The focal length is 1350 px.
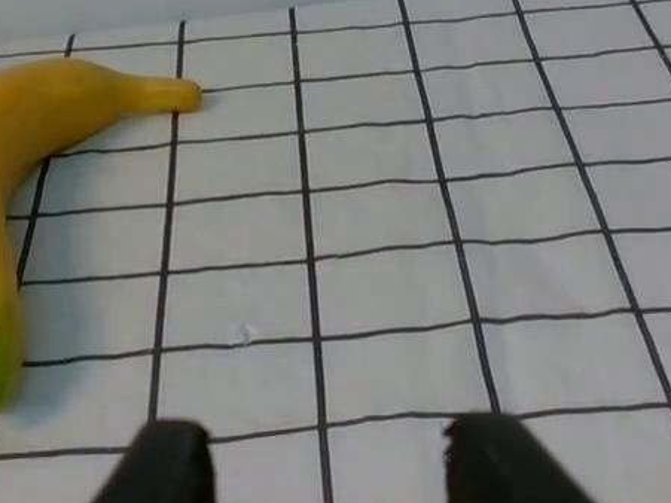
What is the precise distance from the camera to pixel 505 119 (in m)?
0.492

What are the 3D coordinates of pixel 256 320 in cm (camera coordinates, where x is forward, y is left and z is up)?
(40.7, 2.4, -2.1)

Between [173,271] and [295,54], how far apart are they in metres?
0.151

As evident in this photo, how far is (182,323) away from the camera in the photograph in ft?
1.337

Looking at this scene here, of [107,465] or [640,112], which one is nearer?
[107,465]

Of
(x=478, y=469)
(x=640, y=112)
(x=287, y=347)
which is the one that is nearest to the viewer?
(x=478, y=469)

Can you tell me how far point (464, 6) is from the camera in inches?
22.41

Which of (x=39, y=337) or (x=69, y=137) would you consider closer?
(x=39, y=337)

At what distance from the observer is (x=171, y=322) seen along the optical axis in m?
0.409

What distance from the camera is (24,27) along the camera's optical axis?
1.912 ft

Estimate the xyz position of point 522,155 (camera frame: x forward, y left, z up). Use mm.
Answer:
(470, -65, 33)

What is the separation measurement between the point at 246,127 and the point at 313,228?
7.4cm

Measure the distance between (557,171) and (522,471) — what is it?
0.366 m

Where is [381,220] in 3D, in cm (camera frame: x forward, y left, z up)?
(44.6, -1.5, 1.0)

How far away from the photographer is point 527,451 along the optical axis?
109 mm

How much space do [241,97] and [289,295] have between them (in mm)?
130

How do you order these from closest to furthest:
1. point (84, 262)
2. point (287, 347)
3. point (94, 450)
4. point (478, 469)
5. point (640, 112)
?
1. point (478, 469)
2. point (94, 450)
3. point (287, 347)
4. point (84, 262)
5. point (640, 112)

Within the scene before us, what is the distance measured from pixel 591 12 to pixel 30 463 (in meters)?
0.309

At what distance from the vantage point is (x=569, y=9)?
0.559 metres

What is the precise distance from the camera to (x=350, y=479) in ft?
1.156

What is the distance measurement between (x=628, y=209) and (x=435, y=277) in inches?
2.81

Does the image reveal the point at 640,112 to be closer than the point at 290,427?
No

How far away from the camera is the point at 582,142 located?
0.475 metres
